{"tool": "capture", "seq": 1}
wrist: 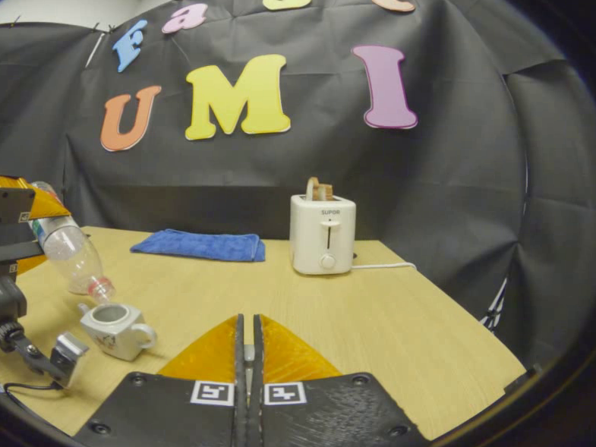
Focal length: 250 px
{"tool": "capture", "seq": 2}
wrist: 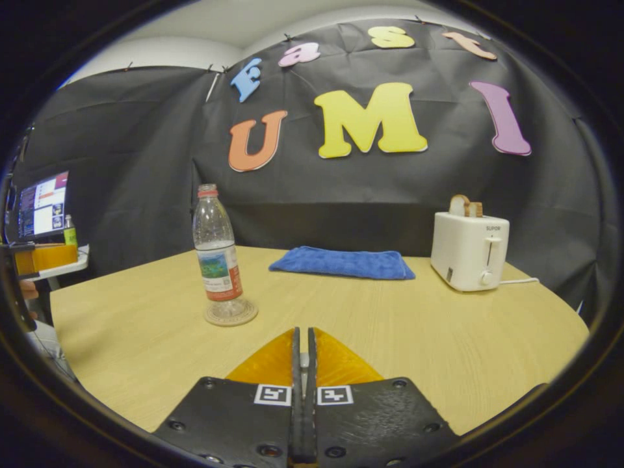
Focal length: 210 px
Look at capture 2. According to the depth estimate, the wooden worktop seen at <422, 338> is two hundred twenty-five millimetres from the camera.
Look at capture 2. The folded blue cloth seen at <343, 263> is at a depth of five hundred thirty-six millimetres.
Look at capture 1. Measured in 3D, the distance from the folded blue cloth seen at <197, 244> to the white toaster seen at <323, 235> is three hundred fifty-three millimetres.
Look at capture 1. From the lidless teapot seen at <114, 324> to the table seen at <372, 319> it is three hundred thirty-seven millimetres.
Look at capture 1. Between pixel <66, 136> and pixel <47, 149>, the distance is one hundred forty-one millimetres.
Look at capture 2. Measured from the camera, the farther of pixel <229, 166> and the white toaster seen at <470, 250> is pixel <229, 166>.
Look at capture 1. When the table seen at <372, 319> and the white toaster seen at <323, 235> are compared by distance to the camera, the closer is the table.
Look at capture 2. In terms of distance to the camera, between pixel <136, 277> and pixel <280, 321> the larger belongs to pixel <136, 277>.
